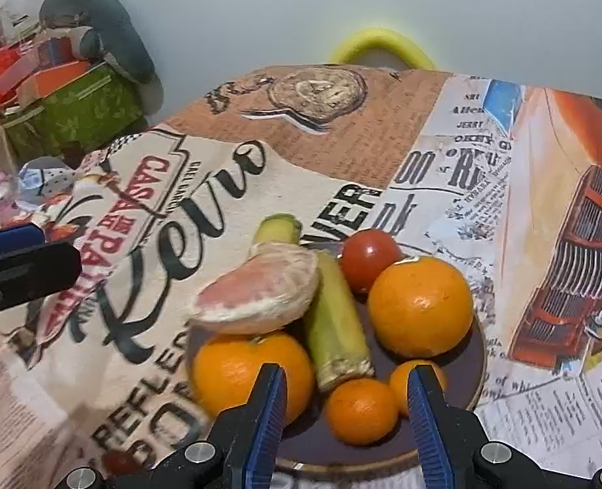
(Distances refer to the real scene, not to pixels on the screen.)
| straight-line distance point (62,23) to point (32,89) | 33.3 cm |
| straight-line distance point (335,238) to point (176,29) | 136.3 cm |
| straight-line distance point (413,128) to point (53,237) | 42.3 cm |
